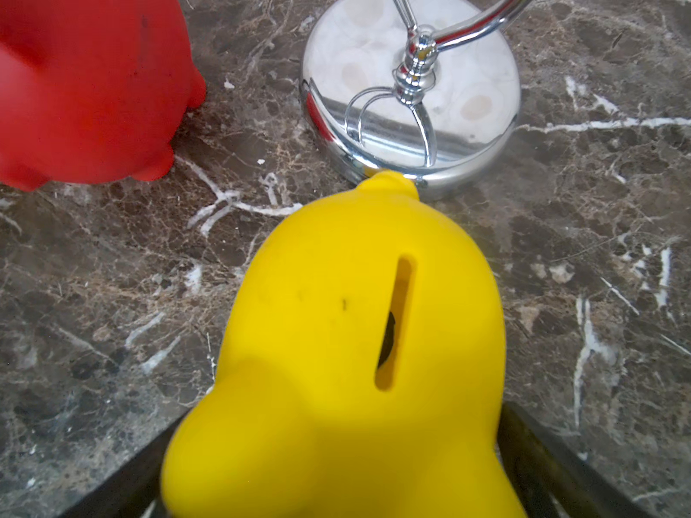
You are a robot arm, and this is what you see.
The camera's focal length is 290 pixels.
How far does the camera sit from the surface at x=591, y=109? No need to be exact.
approximately 0.21 m

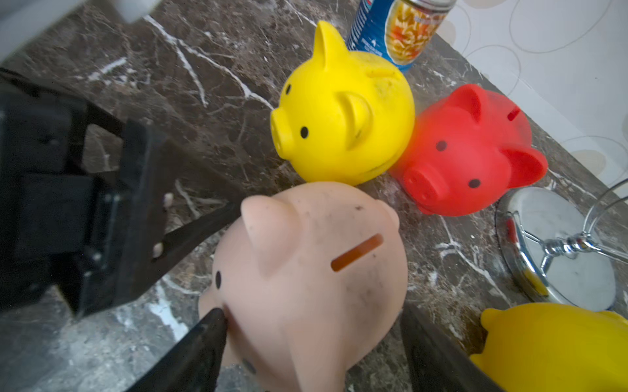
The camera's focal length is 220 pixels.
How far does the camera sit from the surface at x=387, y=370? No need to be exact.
approximately 0.18 m

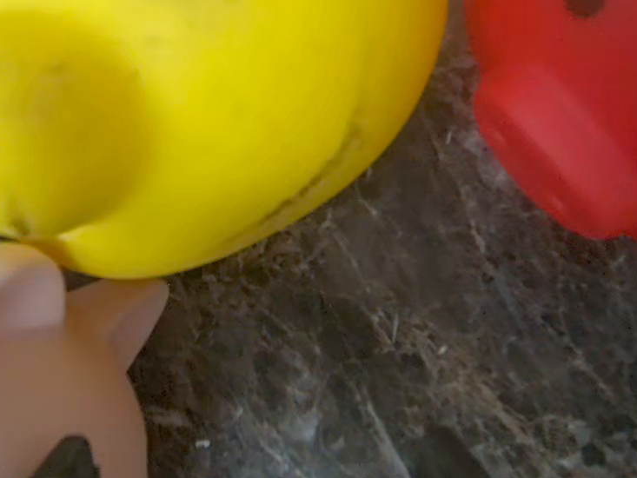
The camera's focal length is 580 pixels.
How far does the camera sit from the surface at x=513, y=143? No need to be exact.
approximately 0.12 m

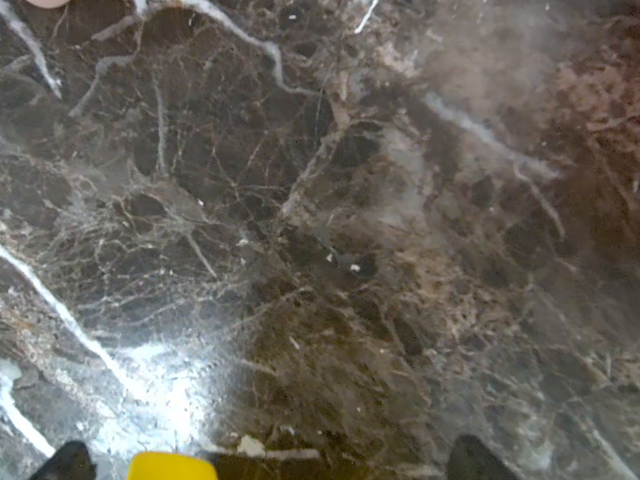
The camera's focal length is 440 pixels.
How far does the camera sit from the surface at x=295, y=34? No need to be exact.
approximately 0.15 m

